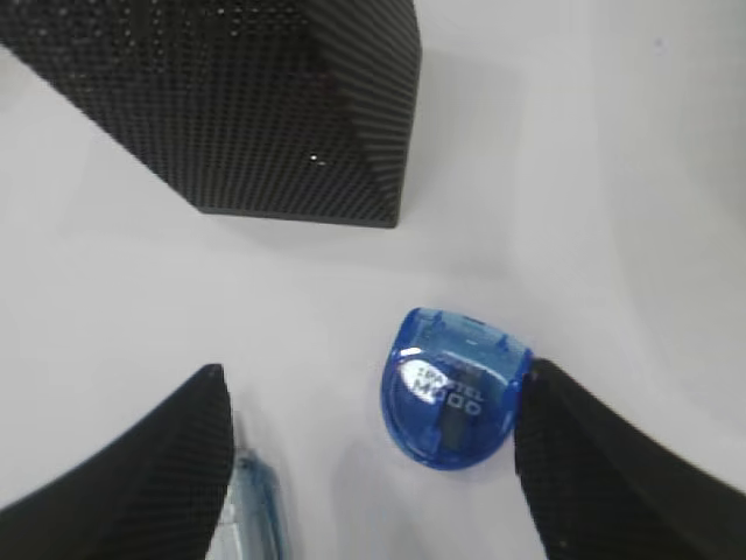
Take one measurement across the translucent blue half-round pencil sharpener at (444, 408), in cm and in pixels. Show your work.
Real span ≈ 4.1 cm
Endpoints: (429, 467), (470, 317)
Span in pixels = √((470 − 429)² + (467 − 317)²) = 156 px
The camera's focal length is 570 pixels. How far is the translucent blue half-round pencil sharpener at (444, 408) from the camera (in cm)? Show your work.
Distance = focal length × real span ÷ span in pixels = 570 × 4.1 ÷ 156 = 15.0 cm
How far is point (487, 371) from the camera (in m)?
0.151
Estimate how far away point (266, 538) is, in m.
0.156
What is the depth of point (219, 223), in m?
0.198
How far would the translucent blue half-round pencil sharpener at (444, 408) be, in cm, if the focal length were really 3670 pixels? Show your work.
Distance = focal length × real span ÷ span in pixels = 3670 × 4.1 ÷ 156 = 96.5 cm
